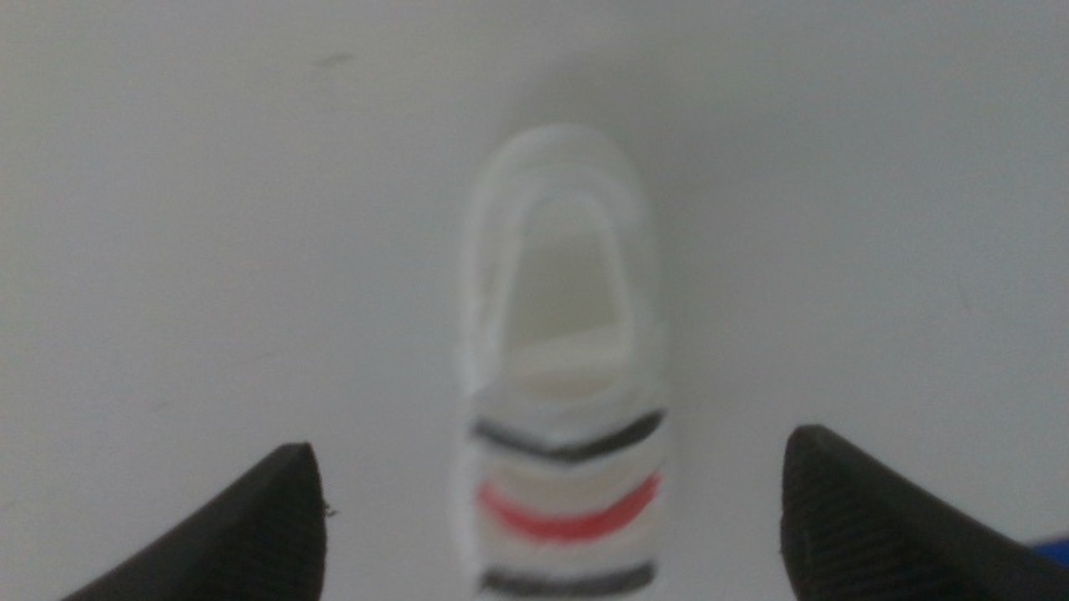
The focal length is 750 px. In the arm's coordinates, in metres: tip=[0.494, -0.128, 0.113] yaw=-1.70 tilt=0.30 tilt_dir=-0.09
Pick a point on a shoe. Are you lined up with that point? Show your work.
Shoe: at (562, 341)
Going straight down, the gripper lands at: (559, 385)
Offset right in the image: about 0.001 m
Offset up in the image: about 0.012 m
Image right, in the arm's axes = (cos(yaw), sin(yaw)) = (cos(-1.70), sin(-1.70)) = (-0.129, -0.992)
Image up, in the arm's axes = (-sin(yaw), cos(yaw)) = (0.992, -0.129)
Move = offset right * image right + offset up * image up = 0.001 * (-0.129, -0.992) + 0.012 * (0.992, -0.129) = (0.012, -0.003) m
New position = tip + move = (0.494, -0.128) + (0.012, -0.003) = (0.506, -0.131) m
Length of the move = sqrt(0.012^2 + (-0.003)^2) = 0.012 m
Lined up (within 0.02 m)? 0.012 < 0.02, so yes
